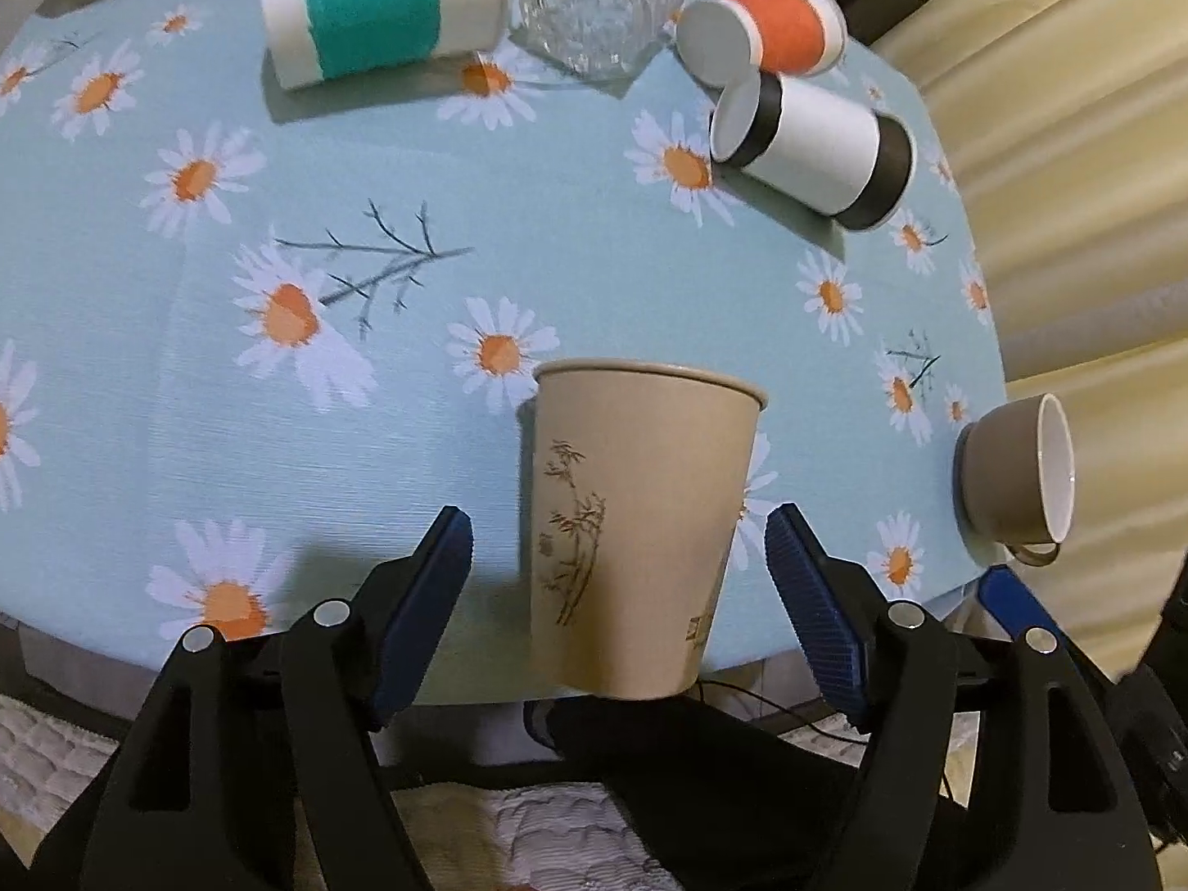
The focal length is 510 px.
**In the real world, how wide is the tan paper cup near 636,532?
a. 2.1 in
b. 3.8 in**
a. 2.1 in

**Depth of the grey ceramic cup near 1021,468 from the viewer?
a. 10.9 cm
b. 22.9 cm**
b. 22.9 cm

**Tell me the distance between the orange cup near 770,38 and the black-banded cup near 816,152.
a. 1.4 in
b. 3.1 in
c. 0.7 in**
b. 3.1 in

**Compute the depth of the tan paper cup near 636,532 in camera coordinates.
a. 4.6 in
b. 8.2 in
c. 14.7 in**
a. 4.6 in

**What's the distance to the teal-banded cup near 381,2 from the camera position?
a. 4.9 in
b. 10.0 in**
a. 4.9 in

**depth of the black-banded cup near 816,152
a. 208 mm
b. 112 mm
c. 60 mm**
a. 208 mm

